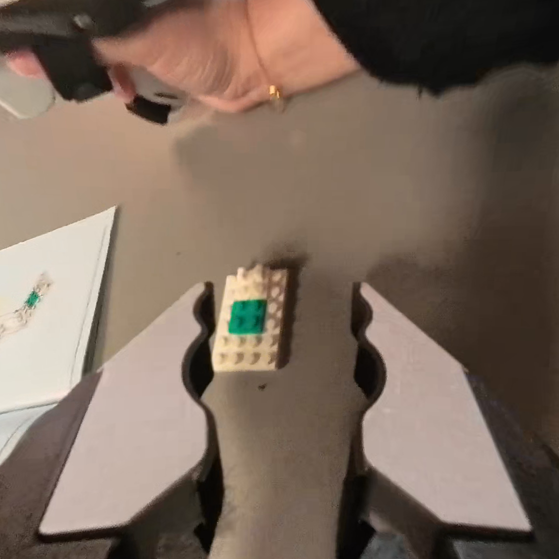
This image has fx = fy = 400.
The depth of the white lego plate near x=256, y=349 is 17.6 cm.
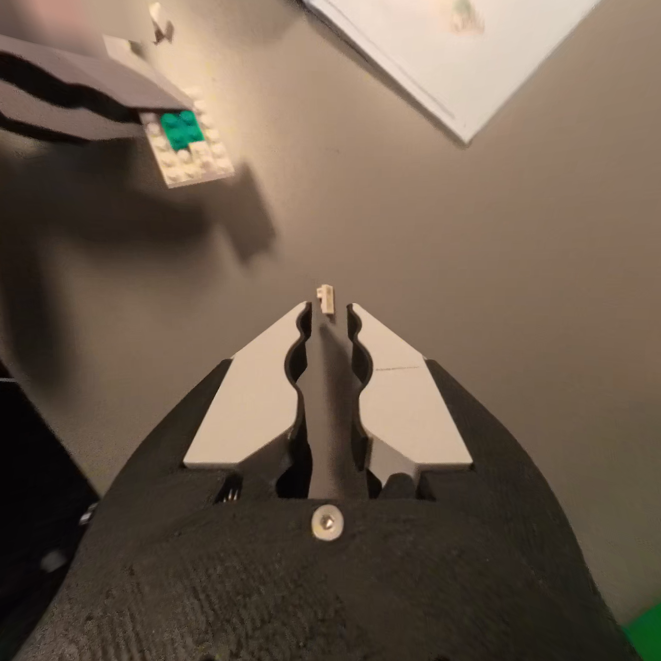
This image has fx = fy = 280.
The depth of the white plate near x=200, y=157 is 13.3 cm.
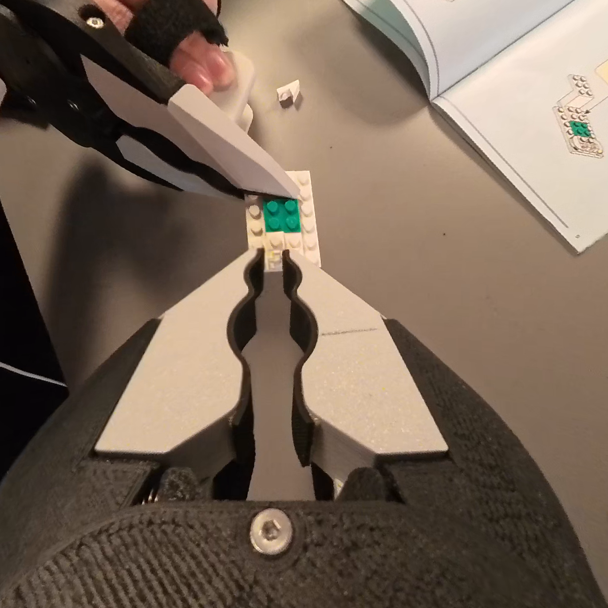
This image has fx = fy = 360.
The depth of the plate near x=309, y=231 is 16.2 cm.
